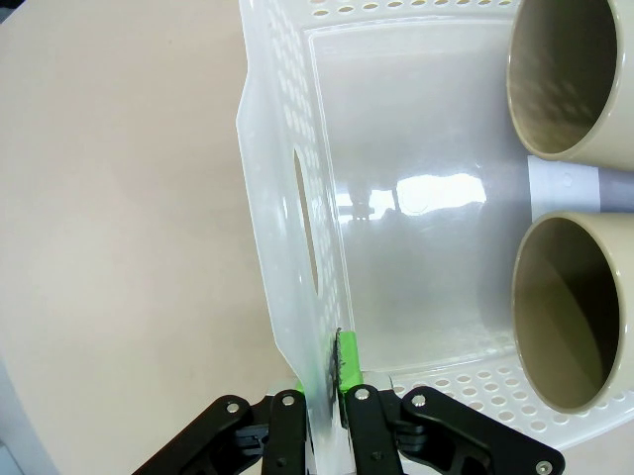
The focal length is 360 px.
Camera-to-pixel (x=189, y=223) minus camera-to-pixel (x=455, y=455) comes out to 5.1 inches.
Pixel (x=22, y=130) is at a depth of 9.0 inches.
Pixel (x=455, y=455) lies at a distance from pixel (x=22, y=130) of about 14.4 inches.
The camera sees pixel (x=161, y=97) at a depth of 7.8 inches.
